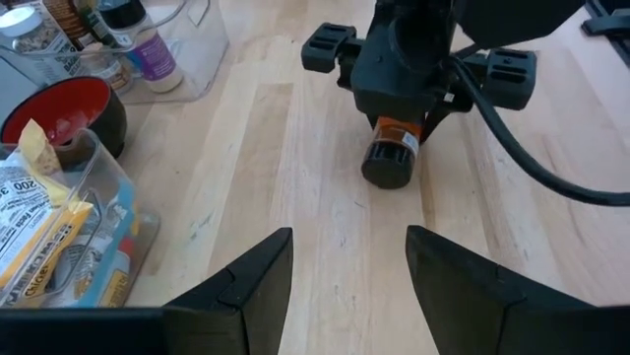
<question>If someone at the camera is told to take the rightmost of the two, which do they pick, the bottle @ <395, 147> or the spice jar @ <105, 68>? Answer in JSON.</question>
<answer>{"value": "the bottle"}</answer>
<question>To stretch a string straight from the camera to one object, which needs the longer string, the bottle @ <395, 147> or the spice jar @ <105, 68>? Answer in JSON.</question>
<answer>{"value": "the spice jar"}</answer>
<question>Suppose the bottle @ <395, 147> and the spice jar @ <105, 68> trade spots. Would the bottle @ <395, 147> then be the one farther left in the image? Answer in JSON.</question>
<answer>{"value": "yes"}</answer>
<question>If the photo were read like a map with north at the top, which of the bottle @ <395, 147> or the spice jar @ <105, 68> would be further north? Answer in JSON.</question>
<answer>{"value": "the spice jar"}</answer>
